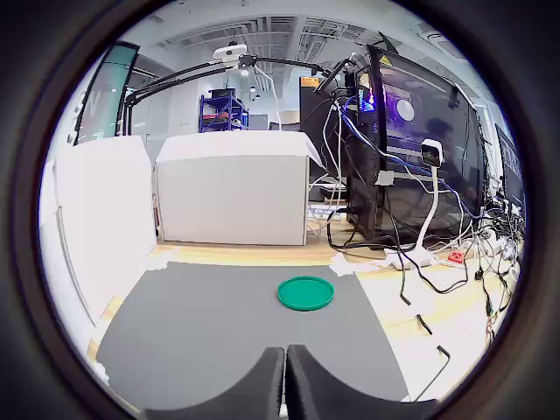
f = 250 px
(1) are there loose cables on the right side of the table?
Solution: yes, there's a tangle of cables over there.
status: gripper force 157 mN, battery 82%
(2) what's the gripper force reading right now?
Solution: the gripper force is 157 mN.
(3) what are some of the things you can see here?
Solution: a green disc, grey mat, white box, cables and a computer case
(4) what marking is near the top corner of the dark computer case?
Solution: a yellow warning triangle
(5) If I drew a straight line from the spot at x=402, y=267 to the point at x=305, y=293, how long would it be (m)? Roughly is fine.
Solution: about 0.20 m
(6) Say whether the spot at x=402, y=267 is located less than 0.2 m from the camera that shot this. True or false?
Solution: false
